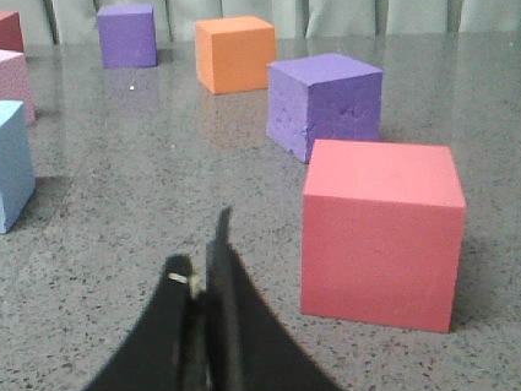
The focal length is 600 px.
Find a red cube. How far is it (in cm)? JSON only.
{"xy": [385, 204], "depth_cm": 23.7}
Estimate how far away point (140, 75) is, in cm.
63.5
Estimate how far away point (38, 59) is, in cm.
71.5
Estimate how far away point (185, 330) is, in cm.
8.8
